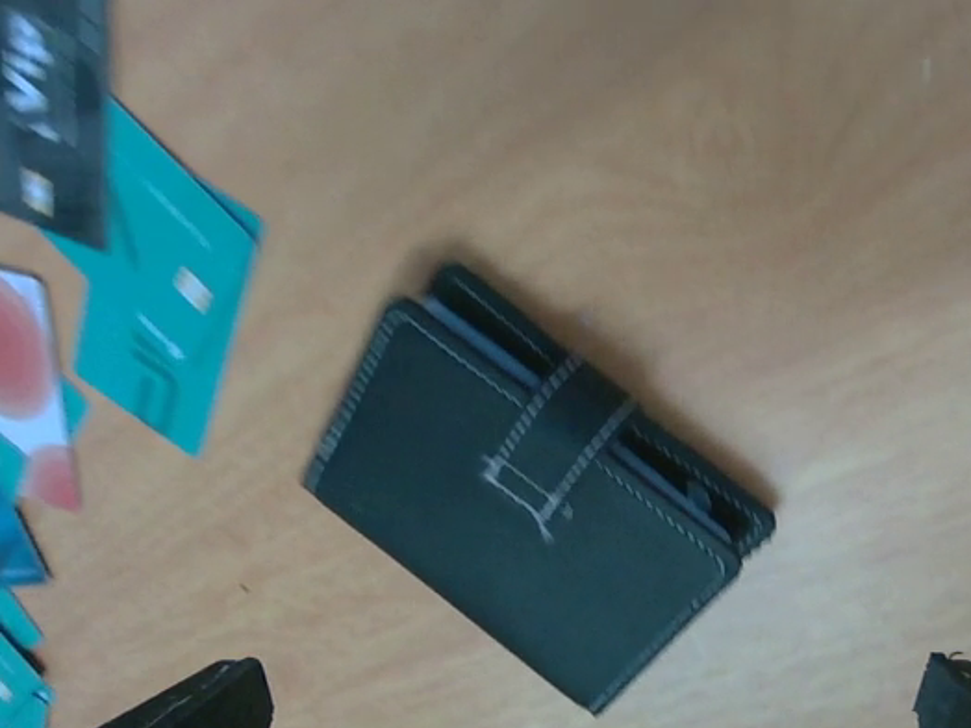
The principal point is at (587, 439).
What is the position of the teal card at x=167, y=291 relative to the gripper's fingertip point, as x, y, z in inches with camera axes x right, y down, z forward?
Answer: (-4.9, -3.1, 4.7)
